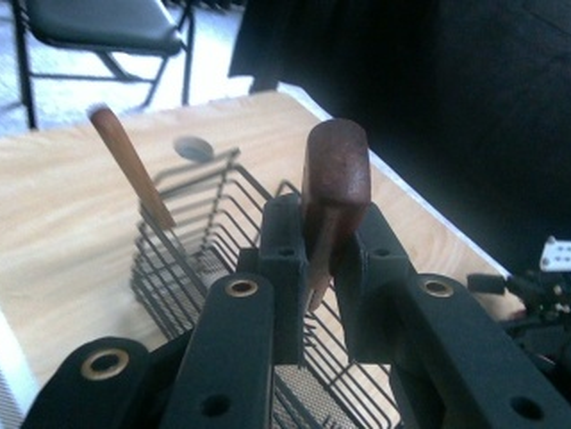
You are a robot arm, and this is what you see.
Of the spot at column 389, row 220 and the spot at column 420, row 159, the camera is farther from the spot at column 420, row 159.
The Euclidean distance from the spot at column 559, row 118 to the spot at column 520, row 361 measures 49 inches.
Measured from the camera, the spot at column 124, row 394 is 2 inches away.
